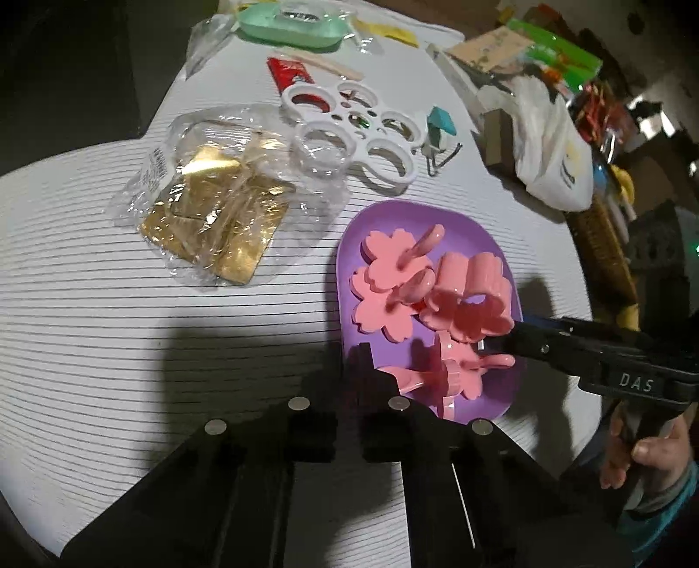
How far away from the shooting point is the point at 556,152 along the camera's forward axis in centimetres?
20.6

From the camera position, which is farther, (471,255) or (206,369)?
(471,255)

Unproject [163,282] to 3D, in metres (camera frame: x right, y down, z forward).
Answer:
(-0.087, 0.000, 0.107)

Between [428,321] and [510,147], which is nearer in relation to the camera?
[428,321]

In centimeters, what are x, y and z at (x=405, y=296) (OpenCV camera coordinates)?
(2.9, 0.7, 12.7)

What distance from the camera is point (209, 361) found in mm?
106

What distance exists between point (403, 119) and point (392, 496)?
0.273m

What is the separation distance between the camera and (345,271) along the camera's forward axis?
138 mm

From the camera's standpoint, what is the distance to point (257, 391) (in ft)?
0.360

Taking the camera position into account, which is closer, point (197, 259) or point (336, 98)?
point (197, 259)

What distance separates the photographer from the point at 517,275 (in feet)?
0.663

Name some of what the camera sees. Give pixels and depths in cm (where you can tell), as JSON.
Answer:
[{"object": "teal clip", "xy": [441, 127], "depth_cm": 17.9}, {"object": "green dish", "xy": [288, 24]}, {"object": "red packet", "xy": [292, 74], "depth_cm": 17.0}, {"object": "white plastic bag", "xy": [550, 148], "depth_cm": 20.4}, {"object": "purple tray", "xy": [393, 223], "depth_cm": 15.0}]

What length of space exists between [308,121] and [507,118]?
21.3 cm

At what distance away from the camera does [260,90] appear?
0.162m

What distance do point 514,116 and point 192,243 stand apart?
0.311m

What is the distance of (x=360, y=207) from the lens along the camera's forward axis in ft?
0.521

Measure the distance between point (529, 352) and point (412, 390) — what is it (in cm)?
6.6

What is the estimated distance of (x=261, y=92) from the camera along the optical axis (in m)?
0.162
